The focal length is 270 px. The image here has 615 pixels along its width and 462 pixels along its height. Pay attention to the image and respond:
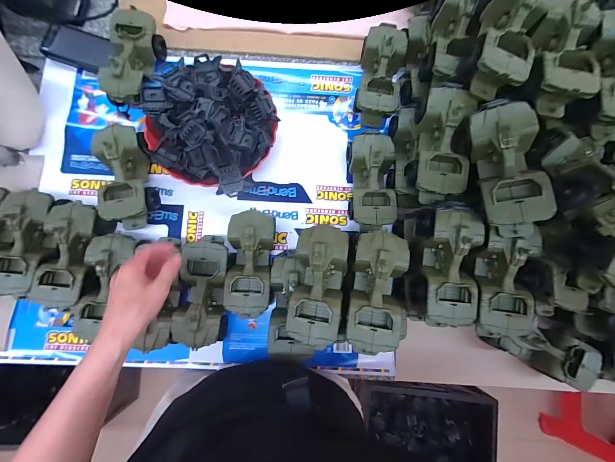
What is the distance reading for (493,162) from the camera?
407 millimetres

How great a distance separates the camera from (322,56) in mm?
605

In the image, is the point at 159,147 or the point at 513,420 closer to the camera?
the point at 159,147

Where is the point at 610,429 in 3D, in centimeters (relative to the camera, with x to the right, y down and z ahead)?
(130.6, 85.4, 118.4)

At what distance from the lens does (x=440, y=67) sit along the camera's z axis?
45.5 cm

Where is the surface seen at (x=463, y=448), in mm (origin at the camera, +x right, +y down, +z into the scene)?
(541, 755, 954)

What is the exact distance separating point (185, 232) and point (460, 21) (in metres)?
0.617

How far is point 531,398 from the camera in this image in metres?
1.188

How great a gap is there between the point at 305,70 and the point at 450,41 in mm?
280

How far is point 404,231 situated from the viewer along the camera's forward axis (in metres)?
0.496

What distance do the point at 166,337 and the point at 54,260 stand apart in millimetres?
236

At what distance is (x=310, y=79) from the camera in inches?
23.25

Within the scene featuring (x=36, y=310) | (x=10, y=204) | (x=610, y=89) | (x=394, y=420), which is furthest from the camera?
(x=394, y=420)

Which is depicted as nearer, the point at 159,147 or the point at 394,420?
the point at 159,147

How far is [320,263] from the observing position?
1.325 feet

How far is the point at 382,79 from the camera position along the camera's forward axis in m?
0.514

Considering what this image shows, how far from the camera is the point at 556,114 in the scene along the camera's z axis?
1.361 ft

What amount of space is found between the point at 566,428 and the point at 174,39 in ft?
6.032

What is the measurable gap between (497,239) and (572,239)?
99 millimetres

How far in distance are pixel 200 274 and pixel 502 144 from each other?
0.510m

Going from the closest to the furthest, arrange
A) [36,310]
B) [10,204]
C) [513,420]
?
[10,204], [36,310], [513,420]

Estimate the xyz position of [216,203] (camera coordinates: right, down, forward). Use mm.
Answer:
(-184, -54, 553)
